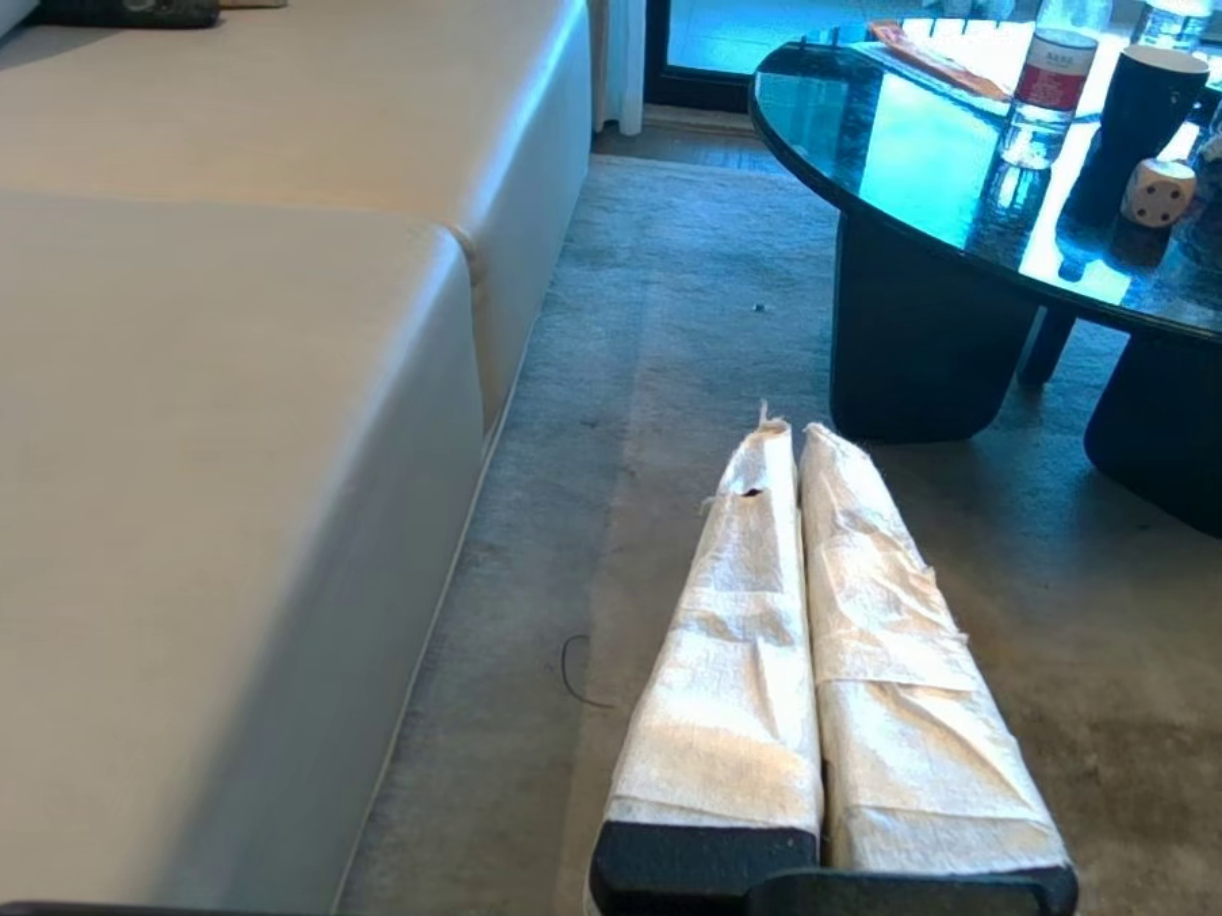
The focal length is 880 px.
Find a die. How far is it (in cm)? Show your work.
Pixel: (1164, 180)
Edges: (1151, 226), (1167, 161)
Apparent span = sqrt((1167 - 1151)**2 + (226 - 161)**2) = 67 px
Actual span ~ 5.8 cm
Depth = focal length * actual span / apparent span = 880 * 5.8 / 67 = 76.2 cm
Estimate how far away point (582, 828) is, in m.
0.803
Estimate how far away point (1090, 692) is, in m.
0.969
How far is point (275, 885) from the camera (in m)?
0.445
